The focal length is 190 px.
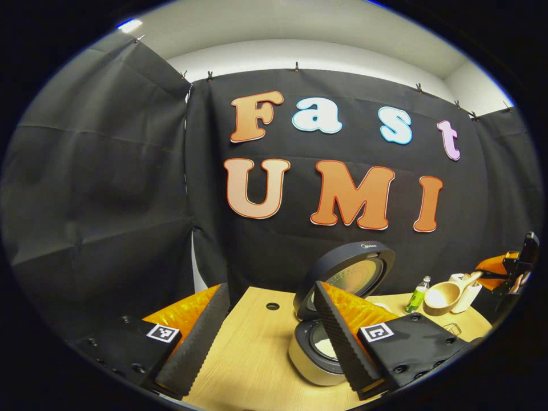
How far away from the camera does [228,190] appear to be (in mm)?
877

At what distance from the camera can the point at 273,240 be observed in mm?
854

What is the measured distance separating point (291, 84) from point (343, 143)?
1.516 feet

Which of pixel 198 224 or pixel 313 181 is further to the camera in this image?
pixel 198 224

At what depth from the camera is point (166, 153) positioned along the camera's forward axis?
0.749 m

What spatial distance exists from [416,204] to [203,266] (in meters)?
1.217

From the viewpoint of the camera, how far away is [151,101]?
1.889 feet

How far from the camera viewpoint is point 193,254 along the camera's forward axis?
966 millimetres

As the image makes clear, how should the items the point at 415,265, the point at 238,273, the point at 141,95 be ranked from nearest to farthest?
1. the point at 141,95
2. the point at 415,265
3. the point at 238,273

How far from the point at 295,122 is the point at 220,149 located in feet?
1.339

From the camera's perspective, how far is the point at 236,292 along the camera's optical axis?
1034mm

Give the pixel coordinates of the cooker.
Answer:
(323,357)

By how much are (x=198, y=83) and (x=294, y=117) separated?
73.2 cm

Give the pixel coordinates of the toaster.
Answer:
(467,291)

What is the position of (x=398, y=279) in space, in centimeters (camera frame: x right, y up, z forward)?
(64.7, -43.3, 70.8)

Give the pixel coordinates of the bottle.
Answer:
(418, 294)

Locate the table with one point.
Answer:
[250, 365]

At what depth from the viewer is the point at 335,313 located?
0.093 m

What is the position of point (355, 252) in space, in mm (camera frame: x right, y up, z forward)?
(145, -92, 289)

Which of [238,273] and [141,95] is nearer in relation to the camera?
[141,95]

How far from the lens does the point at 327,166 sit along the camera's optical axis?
2.447ft
